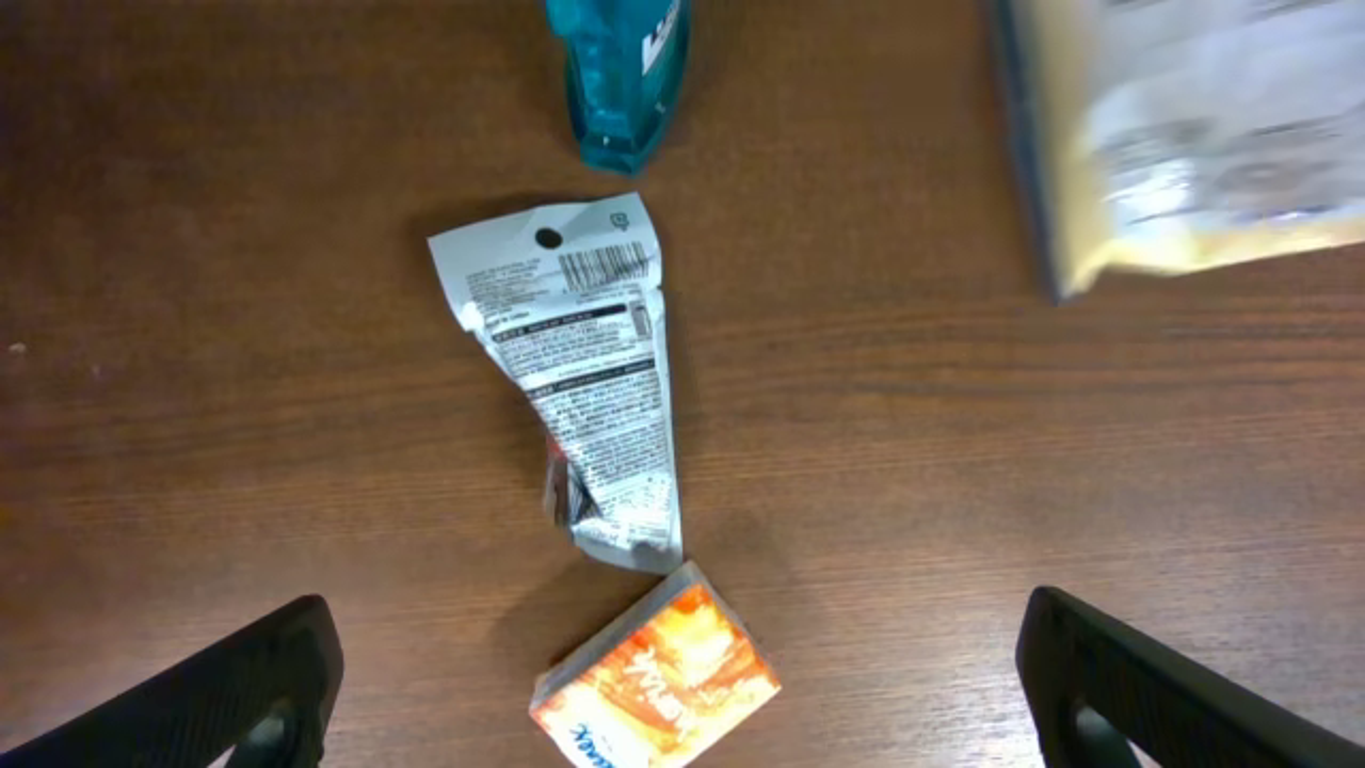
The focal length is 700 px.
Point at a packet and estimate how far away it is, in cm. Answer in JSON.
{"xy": [551, 269], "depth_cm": 24.0}
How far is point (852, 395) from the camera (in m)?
0.270
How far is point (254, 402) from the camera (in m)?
0.254
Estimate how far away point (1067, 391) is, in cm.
27.7
